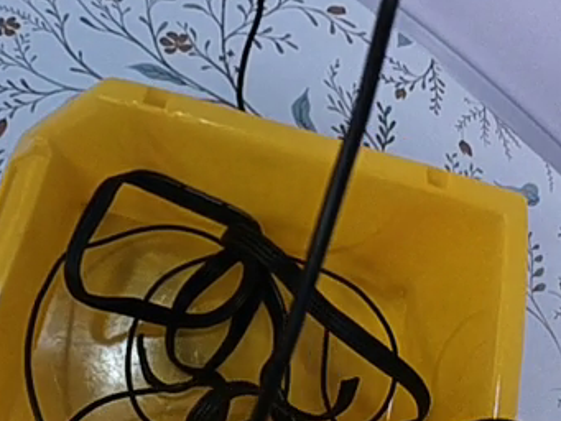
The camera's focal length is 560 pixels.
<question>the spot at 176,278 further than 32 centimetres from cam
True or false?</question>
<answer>false</answer>
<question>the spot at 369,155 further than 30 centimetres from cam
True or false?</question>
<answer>false</answer>
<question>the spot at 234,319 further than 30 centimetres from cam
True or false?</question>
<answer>false</answer>
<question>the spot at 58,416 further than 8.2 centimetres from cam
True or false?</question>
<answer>true</answer>
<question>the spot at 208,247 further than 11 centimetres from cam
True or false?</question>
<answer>true</answer>
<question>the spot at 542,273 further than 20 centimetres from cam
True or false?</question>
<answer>true</answer>
